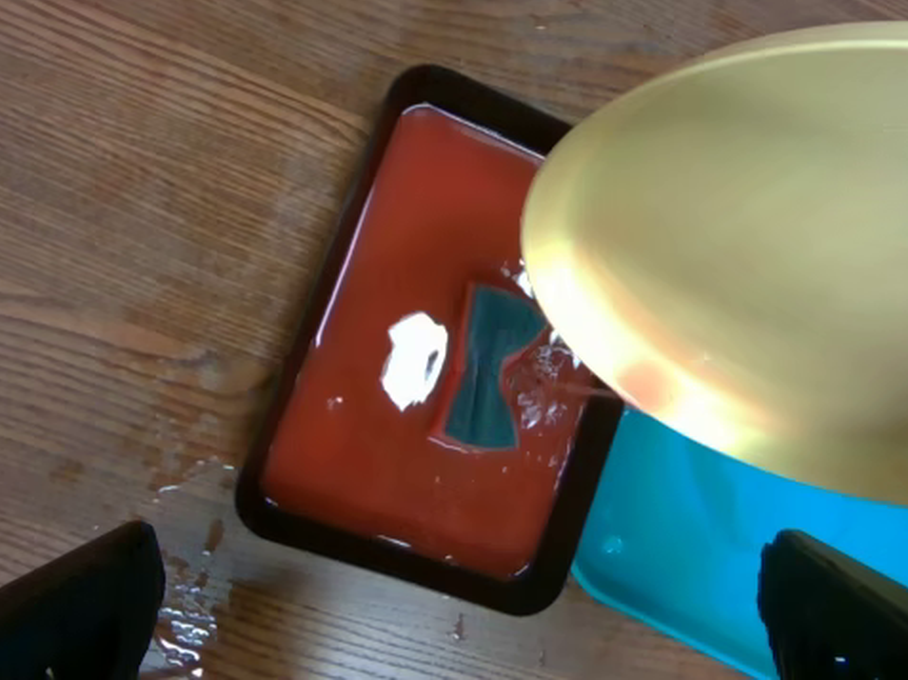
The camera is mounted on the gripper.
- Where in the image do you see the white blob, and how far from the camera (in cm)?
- (417, 357), 36cm
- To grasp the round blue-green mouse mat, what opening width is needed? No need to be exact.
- round blue-green mouse mat not visible
